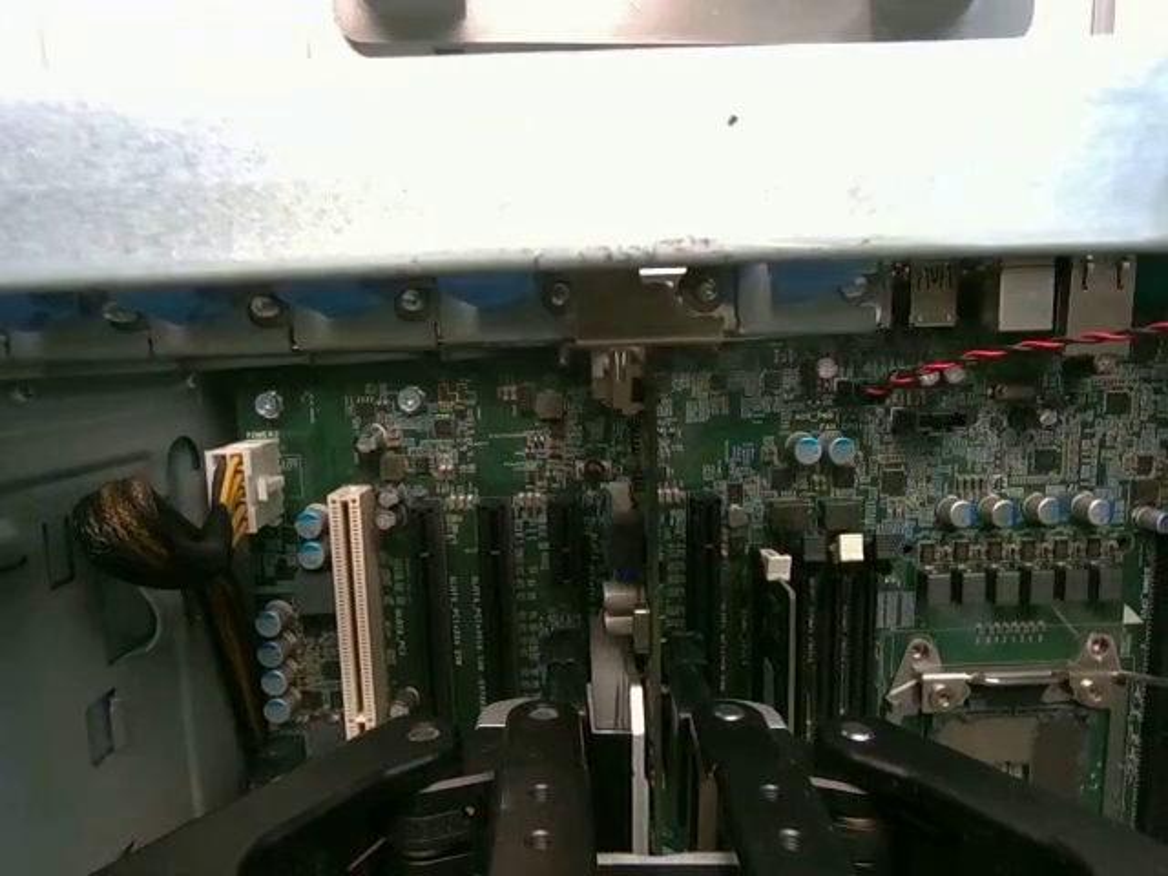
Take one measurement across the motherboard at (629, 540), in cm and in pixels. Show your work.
True span ≈ 26.6 cm
Endpoints: (283, 515), (1153, 578)
Apparent span = √((1153 - 283)² + (578 - 515)²) = 872 px
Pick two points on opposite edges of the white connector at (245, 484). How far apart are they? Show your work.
True span ≈ 2.4 cm
Endpoints: (239, 443), (253, 531)
Apparent span = √((253 - 239)² + (531 - 443)²) = 89 px
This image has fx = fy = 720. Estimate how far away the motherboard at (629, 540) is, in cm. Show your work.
Distance from the camera = focal length · true span / apparent span = 720 · 26.6 / 872 = 22.0 cm
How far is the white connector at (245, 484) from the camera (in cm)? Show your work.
Distance from the camera = focal length · true span / apparent span = 720 · 2.4 / 89 = 19.4 cm
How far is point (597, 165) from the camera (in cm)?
5.8
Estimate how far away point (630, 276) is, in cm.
9.5
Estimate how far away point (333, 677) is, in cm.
22.0
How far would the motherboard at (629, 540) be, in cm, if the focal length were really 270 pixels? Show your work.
Distance from the camera = focal length · true span / apparent span = 270 · 26.6 / 872 = 8.2 cm
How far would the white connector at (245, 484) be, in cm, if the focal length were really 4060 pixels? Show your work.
Distance from the camera = focal length · true span / apparent span = 4060 · 2.4 / 89 = 109.5 cm
